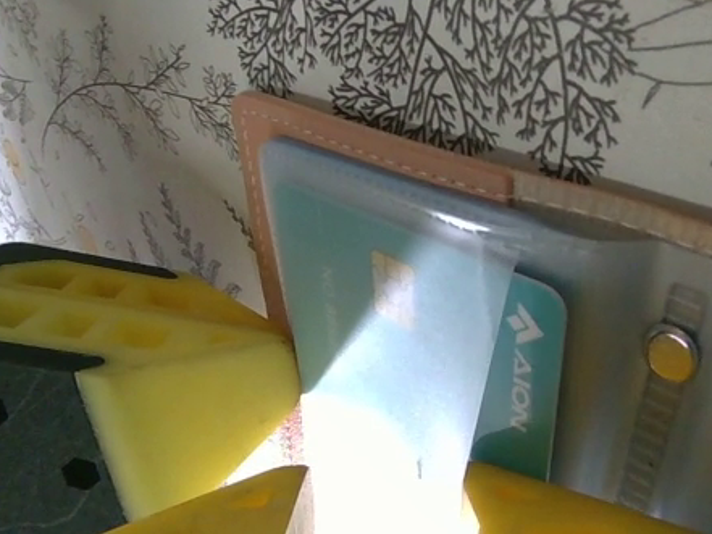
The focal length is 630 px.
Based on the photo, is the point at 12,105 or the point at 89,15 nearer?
the point at 89,15

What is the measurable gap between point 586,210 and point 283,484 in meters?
0.051

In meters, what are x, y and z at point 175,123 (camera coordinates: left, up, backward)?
(0.040, 0.032, -0.140)

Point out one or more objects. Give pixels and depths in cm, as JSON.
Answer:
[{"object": "pale blue credit card", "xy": [394, 350], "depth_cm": 10.0}, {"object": "metal snap", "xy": [670, 350], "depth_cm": 6.9}, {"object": "card holder", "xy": [368, 137], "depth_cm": 9.1}]

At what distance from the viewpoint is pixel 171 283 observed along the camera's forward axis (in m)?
0.137

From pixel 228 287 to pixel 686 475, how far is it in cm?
10.6

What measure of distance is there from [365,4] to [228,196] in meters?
0.059

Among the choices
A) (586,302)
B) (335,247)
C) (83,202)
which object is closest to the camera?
(586,302)

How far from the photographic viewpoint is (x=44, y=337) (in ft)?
0.351

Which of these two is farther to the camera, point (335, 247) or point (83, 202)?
point (83, 202)

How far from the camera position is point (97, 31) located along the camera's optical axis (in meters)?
0.150

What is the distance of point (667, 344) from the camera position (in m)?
0.069

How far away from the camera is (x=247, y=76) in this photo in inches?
4.47

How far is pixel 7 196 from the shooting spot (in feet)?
0.876

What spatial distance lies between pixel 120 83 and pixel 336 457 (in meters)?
0.101

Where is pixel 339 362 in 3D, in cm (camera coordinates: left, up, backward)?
(0.3, -1.7, -11.3)

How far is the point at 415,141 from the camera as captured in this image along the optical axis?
0.091 m

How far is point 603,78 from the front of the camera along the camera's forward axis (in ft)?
0.221
